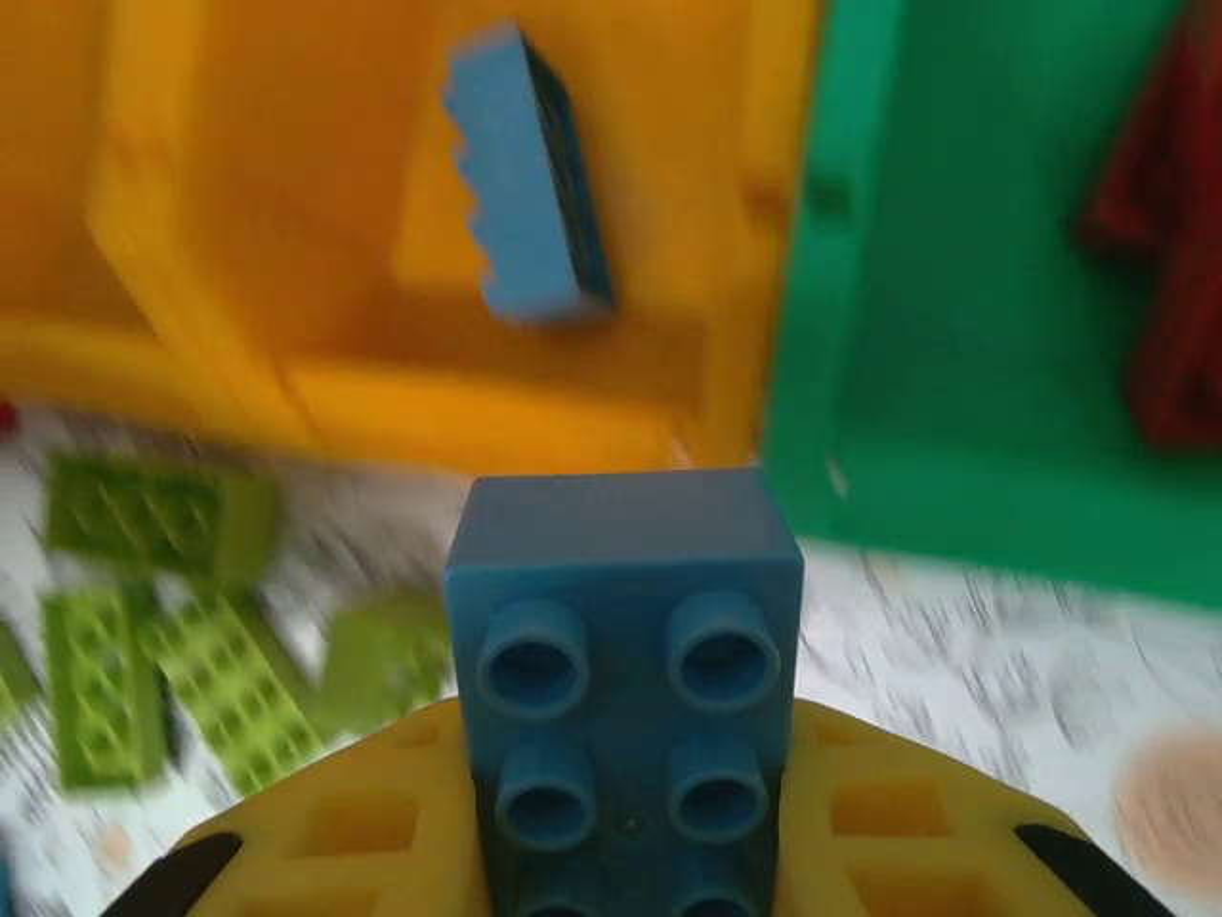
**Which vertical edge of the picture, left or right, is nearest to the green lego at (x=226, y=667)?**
Left

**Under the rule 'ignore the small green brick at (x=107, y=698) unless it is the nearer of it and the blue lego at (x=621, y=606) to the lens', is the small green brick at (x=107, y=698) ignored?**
Yes

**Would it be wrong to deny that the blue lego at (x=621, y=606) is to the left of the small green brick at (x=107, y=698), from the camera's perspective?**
No

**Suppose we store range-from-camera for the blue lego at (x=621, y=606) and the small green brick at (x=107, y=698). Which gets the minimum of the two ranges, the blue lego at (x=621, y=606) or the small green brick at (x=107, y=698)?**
The blue lego

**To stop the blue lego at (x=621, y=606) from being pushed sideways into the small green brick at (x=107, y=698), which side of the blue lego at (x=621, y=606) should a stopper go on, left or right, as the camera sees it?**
Left

